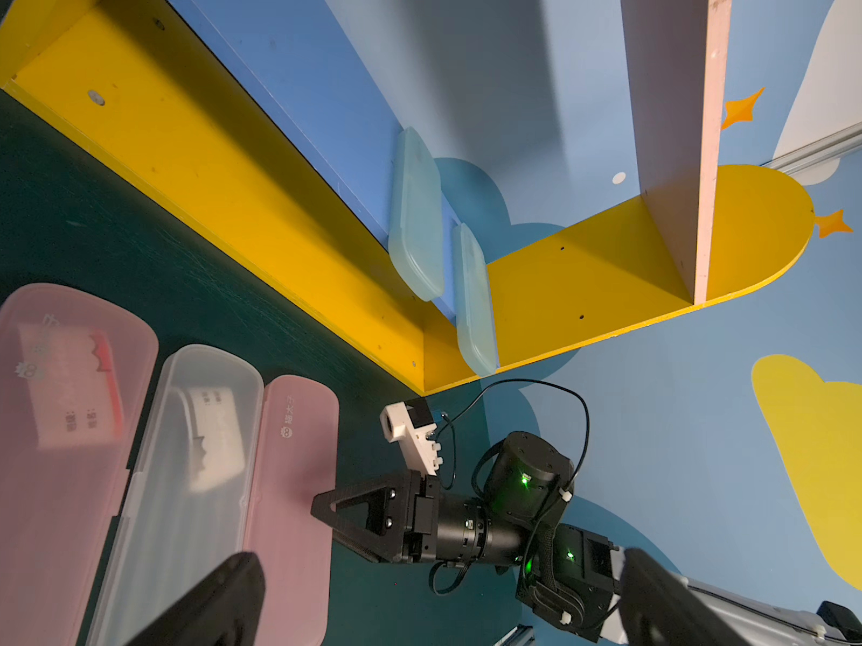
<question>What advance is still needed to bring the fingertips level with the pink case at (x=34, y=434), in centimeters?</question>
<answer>9.2 cm along the approach axis.</answer>
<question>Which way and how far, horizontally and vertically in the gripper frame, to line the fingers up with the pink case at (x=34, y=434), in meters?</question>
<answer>To center the pink case at (x=34, y=434) on the tool axis, the gripper moves 0.218 m to the left and 0.035 m down.</answer>
